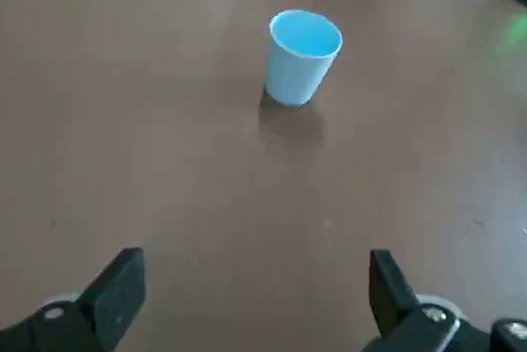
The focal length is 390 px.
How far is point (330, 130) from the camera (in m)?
0.44
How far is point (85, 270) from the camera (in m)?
0.28
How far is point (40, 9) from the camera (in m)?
0.44
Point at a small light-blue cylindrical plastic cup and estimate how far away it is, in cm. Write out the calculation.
Position in the image: (305, 39)
Endpoints: (301, 104), (307, 11)
Size in pixels = √((307 - 301)² + (104 - 11)²) = 93 px
Physical size ≈ 10.3 cm
Depth = focal length × physical size / size in pixels = 390 × 10.3 / 93 = 43.2 cm
